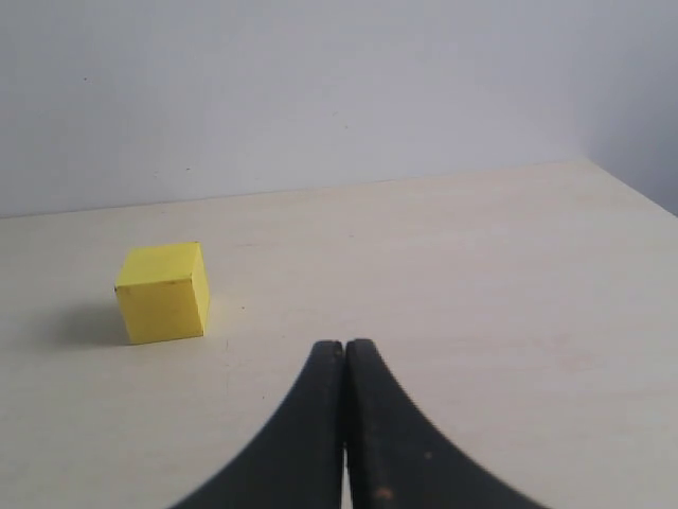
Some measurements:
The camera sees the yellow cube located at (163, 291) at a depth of 14.6 inches.
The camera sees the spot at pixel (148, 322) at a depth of 15.1 inches.
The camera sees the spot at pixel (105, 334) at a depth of 15.9 inches.
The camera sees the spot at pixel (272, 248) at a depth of 19.8 inches.
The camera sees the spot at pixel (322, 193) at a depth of 23.8 inches.
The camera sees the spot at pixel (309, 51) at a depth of 21.3 inches.
